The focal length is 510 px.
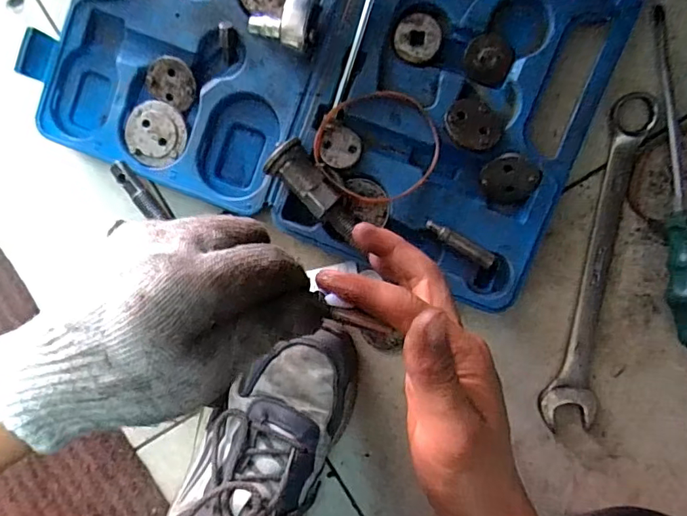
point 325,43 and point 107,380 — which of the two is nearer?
point 107,380

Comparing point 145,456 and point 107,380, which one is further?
point 145,456

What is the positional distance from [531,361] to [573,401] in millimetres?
42

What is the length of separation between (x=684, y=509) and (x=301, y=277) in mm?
381

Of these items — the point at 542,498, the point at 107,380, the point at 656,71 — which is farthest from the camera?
the point at 542,498

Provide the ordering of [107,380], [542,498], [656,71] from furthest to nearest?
[542,498]
[656,71]
[107,380]

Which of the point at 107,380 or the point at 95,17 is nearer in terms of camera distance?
the point at 107,380

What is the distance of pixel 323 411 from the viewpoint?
0.37 meters

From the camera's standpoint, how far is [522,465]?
41.1 cm

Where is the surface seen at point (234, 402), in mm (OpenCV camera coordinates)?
(-82, 107, 383)

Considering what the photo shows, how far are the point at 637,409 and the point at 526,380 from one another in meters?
0.09

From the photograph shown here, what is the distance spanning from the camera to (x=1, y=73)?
43.5 centimetres

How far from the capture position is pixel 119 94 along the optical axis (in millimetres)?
402

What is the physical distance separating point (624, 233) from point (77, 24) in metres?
0.45

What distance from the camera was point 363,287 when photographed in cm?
23.7

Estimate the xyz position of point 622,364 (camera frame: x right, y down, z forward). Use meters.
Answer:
(0.216, 0.082, 0.397)

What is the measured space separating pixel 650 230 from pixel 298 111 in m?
0.28

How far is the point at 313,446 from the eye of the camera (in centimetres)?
36.9

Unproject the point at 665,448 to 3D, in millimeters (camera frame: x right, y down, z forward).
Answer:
(250, 148, 398)

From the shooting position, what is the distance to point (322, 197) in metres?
0.36

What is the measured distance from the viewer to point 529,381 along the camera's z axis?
0.40m

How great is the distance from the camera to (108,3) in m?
0.39

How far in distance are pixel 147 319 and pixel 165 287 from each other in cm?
1.4
